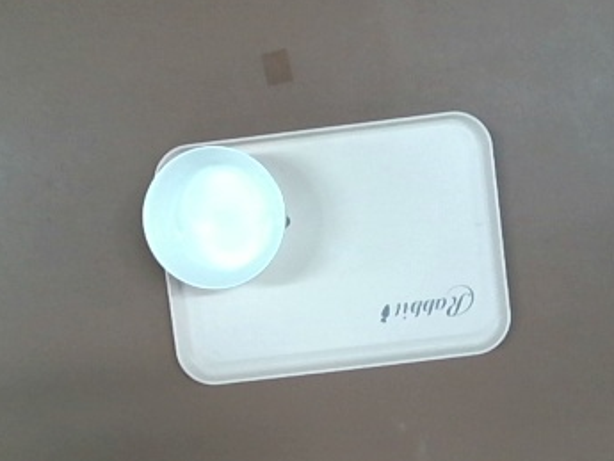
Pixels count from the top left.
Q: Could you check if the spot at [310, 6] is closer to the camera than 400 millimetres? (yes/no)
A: no
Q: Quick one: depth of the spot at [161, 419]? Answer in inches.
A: 25.2 inches
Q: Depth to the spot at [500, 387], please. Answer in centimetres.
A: 63.0 centimetres
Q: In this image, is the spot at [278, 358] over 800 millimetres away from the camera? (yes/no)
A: no
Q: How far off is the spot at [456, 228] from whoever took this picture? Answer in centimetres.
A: 62.5 centimetres
